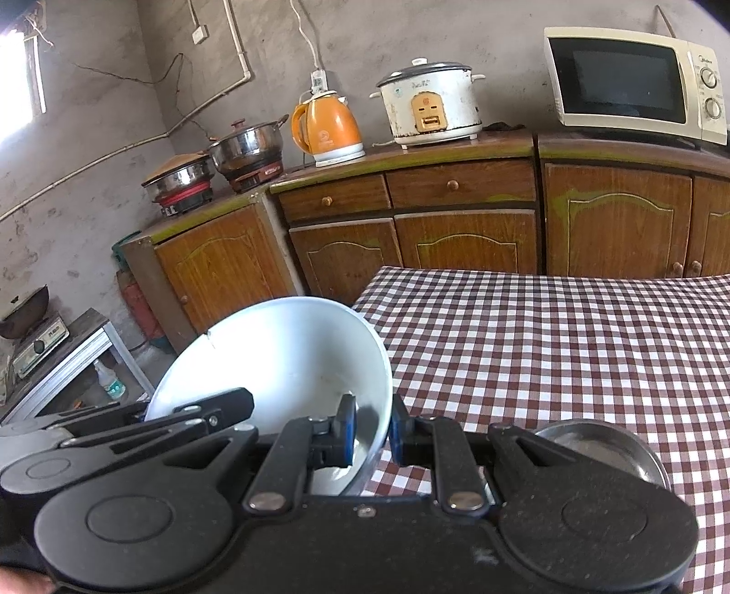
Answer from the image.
The distance separating the metal dish located at (602, 450) and the checked cloth located at (570, 347) is roughly 19.4 centimeters.
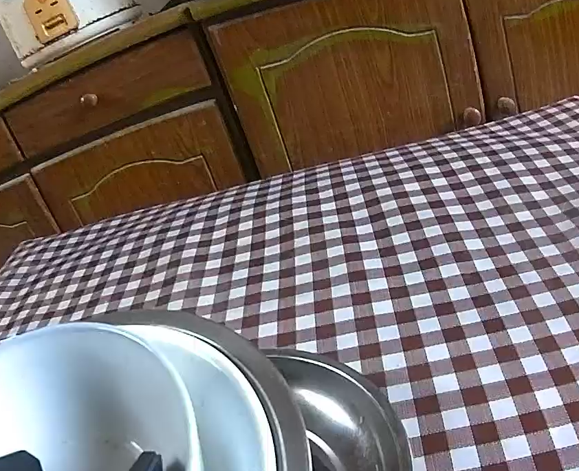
The distance separating the white bowl located at (58, 411) and pixel (241, 47) is roughly 66.0 centimeters.
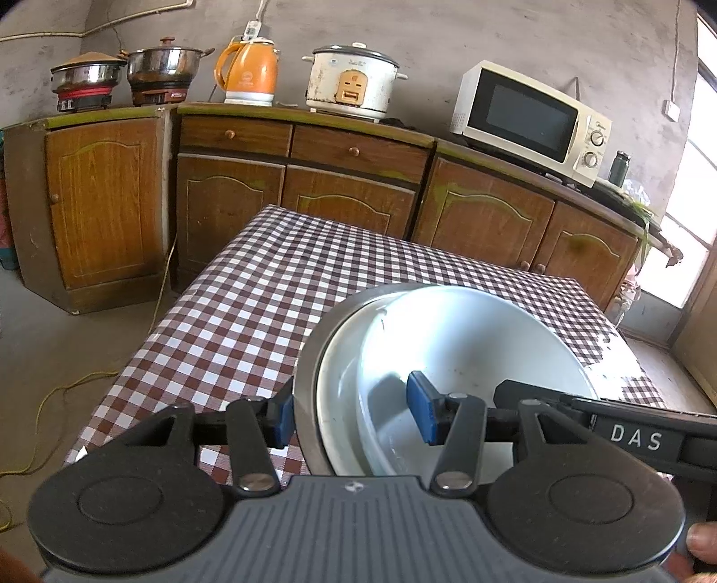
The distance separating pixel (189, 151) and pixel (109, 152) is roughly 26.2 centimeters.
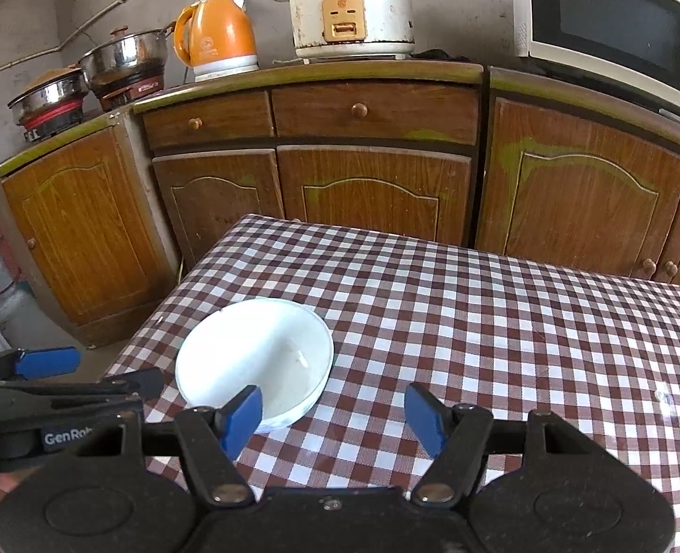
The distance separating pixel (126, 156) and the white rice cooker located at (353, 16) is roughly 62.1 centimeters.
